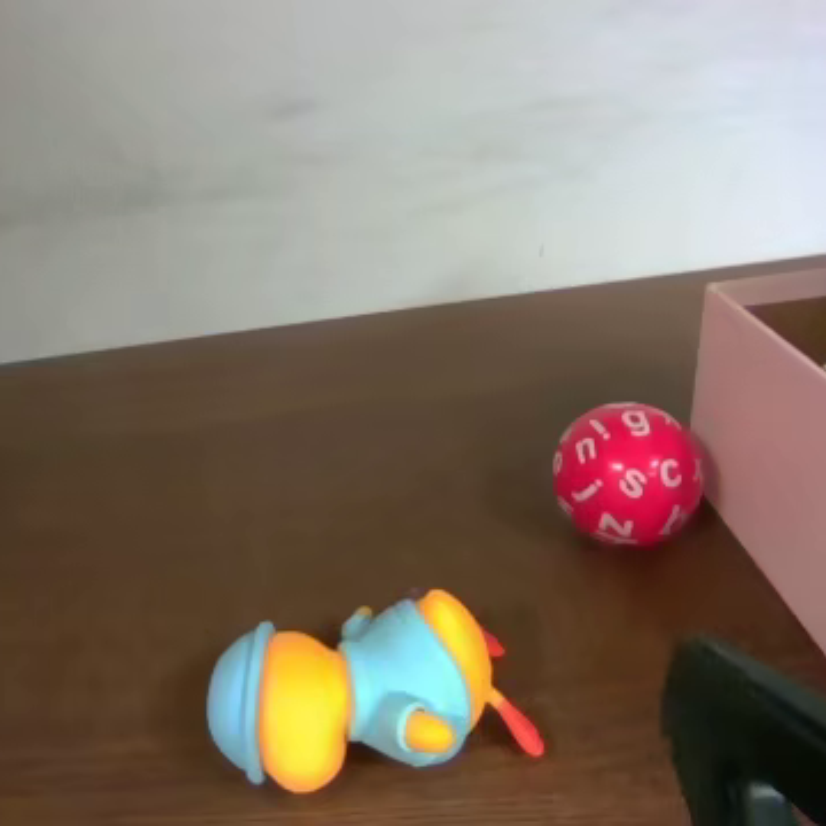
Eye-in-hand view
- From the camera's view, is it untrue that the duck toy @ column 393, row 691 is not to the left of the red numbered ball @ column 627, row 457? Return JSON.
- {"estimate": "yes"}
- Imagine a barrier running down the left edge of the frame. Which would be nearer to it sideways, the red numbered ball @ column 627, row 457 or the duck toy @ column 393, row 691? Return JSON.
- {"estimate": "the duck toy"}
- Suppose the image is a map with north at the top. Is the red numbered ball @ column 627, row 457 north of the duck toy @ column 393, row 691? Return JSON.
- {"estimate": "yes"}
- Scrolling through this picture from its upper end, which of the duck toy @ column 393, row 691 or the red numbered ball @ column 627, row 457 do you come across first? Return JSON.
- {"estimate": "the red numbered ball"}
